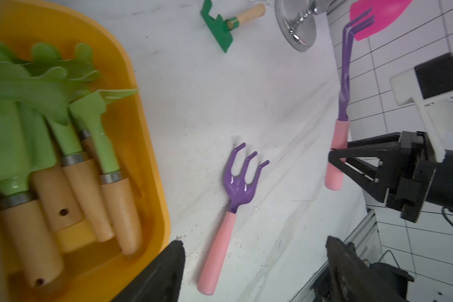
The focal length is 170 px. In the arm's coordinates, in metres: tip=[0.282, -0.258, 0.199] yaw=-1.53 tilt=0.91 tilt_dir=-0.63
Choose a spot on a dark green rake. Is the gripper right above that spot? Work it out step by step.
Dark green rake: pixel (220, 26)
Spot straight below the gripper: (166, 209)
Offset right in the image ≈ 0.056 m
Offset up in the image ≈ 0.283 m
Image right, in the arm's axes = (cos(yaw), sin(yaw)) = (cos(-1.53), sin(-1.53)) = (0.041, -0.999)
Image up, in the arm's axes = (-sin(yaw), cos(yaw)) = (0.999, 0.041)
Move = offset right · image right + offset up · image up = 0.056 · (0.041, -0.999) + 0.283 · (0.999, 0.041) = (0.285, -0.044) m
Target = tip + move = (0.282, -0.258) + (0.285, -0.044) = (0.567, -0.302) m
Length of the move = √(0.285² + (-0.044)²) = 0.288 m
Lined up (within 0.02 m)? 0.288 ≥ 0.02, so no
